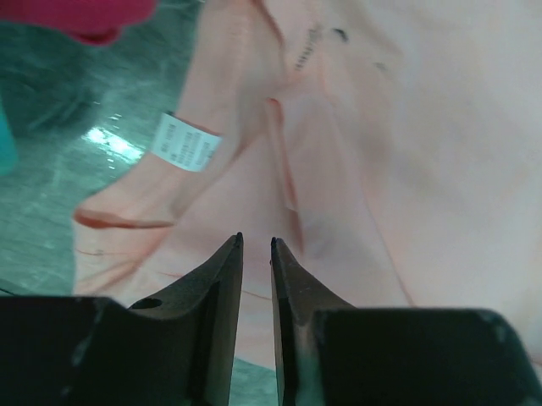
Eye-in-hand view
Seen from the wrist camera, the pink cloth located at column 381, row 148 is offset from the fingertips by 7.7 cm right.
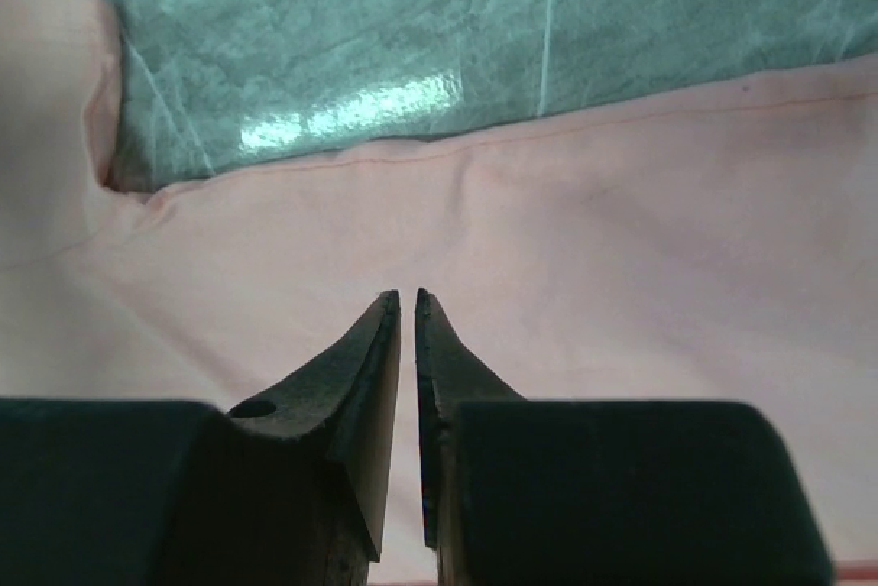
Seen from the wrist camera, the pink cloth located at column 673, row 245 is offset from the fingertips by 10.0 cm right.
